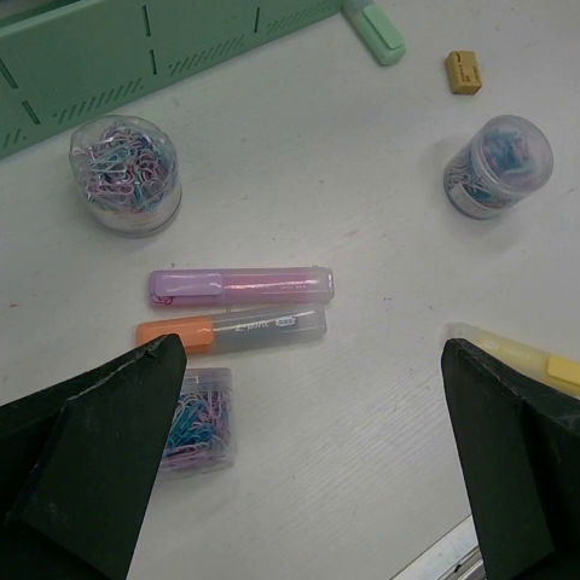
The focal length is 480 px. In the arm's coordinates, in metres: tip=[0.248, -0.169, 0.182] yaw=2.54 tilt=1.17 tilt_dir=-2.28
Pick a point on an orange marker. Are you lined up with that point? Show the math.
Orange marker: at (231, 330)
Where the gripper would land if lowered vertically: (255, 386)
Offset right in the image ~ -0.018 m
Offset up in the image ~ 0.033 m
Image right, in the arm's axes = (cos(yaw), sin(yaw)) = (cos(2.54), sin(2.54)) = (-0.824, 0.566)
Image up, in the arm's axes = (-sin(yaw), cos(yaw)) = (-0.566, -0.824)
Move = offset right * image right + offset up * image up = -0.018 * (-0.824, 0.566) + 0.033 * (-0.566, -0.824) = (-0.004, -0.037) m
Target = tip + move = (0.248, -0.169) + (-0.004, -0.037) = (0.244, -0.206) m
Length of the move = sqrt((-0.004)**2 + (-0.037)**2) = 0.037 m
Lined up (within 0.02 m)? 0.037 >= 0.02, so no
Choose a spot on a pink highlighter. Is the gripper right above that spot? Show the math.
Pink highlighter: at (242, 286)
Where the gripper would land if lowered vertically: (255, 386)
Offset right in the image ~ -0.013 m
Offset up in the image ~ 0.061 m
Image right, in the arm's axes = (cos(yaw), sin(yaw)) = (cos(2.54), sin(2.54)) = (-0.824, 0.566)
Image up, in the arm's axes = (-sin(yaw), cos(yaw)) = (-0.566, -0.824)
Move = offset right * image right + offset up * image up = -0.013 * (-0.824, 0.566) + 0.061 * (-0.566, -0.824) = (-0.024, -0.058) m
Target = tip + move = (0.248, -0.169) + (-0.024, -0.058) = (0.224, -0.227) m
Length of the move = sqrt((-0.024)**2 + (-0.058)**2) = 0.063 m
Lined up (within 0.02 m)? 0.063 >= 0.02, so no
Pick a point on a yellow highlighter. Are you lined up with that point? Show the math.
Yellow highlighter: at (529, 360)
Where the gripper would land if lowered vertically: (255, 386)
Offset right in the image ~ 0.192 m
Offset up in the image ~ 0.022 m
Image right, in the arm's axes = (cos(yaw), sin(yaw)) = (cos(2.54), sin(2.54)) = (-0.824, 0.566)
Image up, in the arm's axes = (-sin(yaw), cos(yaw)) = (-0.566, -0.824)
Move = offset right * image right + offset up * image up = 0.192 * (-0.824, 0.566) + 0.022 * (-0.566, -0.824) = (-0.171, 0.091) m
Target = tip + move = (0.248, -0.169) + (-0.171, 0.091) = (0.077, -0.078) m
Length of the move = sqrt((-0.171)**2 + 0.091**2) = 0.194 m
Lined up (within 0.02 m)? 0.194 >= 0.02, so no
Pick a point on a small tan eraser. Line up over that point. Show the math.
Small tan eraser: at (464, 71)
Where the gripper would land if lowered vertically: (255, 386)
Offset right in the image ~ 0.154 m
Offset up in the image ~ 0.253 m
Image right, in the arm's axes = (cos(yaw), sin(yaw)) = (cos(2.54), sin(2.54)) = (-0.824, 0.566)
Image up, in the arm's axes = (-sin(yaw), cos(yaw)) = (-0.566, -0.824)
Move = offset right * image right + offset up * image up = 0.154 * (-0.824, 0.566) + 0.253 * (-0.566, -0.824) = (-0.270, -0.121) m
Target = tip + move = (0.248, -0.169) + (-0.270, -0.121) = (-0.022, -0.290) m
Length of the move = sqrt((-0.270)**2 + (-0.121)**2) = 0.296 m
Lined up to begin with (within 0.02 m)? 0.296 >= 0.02, so no
